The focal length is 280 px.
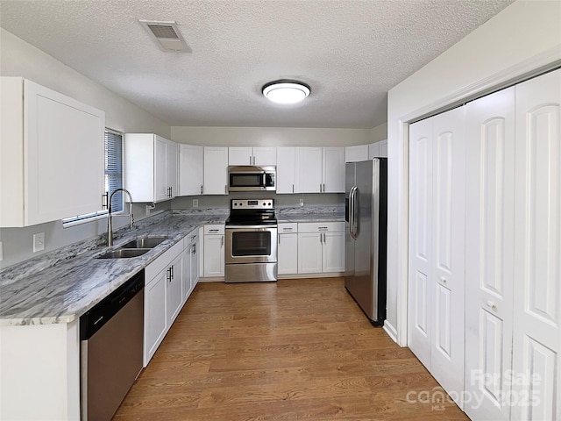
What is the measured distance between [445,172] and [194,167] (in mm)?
3522

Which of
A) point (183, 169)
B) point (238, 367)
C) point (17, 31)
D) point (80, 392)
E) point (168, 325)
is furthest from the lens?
point (183, 169)

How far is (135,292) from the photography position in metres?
1.99

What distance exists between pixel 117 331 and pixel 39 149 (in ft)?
3.69

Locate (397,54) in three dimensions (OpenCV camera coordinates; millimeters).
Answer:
(846, -1125, 2043)

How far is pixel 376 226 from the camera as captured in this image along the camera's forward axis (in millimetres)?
2967

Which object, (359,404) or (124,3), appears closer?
(124,3)

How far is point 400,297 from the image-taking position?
2604mm

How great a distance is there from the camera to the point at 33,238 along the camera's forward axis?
75.1 inches

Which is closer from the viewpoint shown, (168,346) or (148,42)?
(148,42)

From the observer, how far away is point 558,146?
1263 millimetres

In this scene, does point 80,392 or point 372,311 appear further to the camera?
point 372,311

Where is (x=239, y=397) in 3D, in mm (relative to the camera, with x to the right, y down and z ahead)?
(-285, 1309, 1978)

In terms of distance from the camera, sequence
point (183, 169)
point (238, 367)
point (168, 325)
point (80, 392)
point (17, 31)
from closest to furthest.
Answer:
point (80, 392) → point (17, 31) → point (238, 367) → point (168, 325) → point (183, 169)

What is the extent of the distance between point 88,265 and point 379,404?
2269 mm

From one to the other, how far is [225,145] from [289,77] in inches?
101

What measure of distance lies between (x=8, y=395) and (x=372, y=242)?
286 cm

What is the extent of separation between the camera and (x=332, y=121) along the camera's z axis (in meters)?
4.35

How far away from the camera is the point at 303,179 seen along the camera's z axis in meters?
4.66

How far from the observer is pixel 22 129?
55.1 inches

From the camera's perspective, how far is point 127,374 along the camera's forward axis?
1.92 metres

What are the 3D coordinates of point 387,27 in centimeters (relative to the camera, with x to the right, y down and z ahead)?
(64, -110, 169)

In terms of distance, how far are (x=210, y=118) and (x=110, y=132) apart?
1.52 meters
